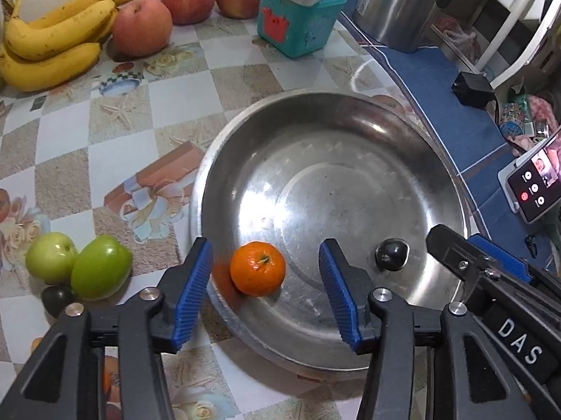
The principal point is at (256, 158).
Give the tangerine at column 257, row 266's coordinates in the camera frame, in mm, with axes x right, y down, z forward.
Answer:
(-4, 57, 158)
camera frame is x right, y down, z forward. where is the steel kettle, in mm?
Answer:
(204, -233, 311)
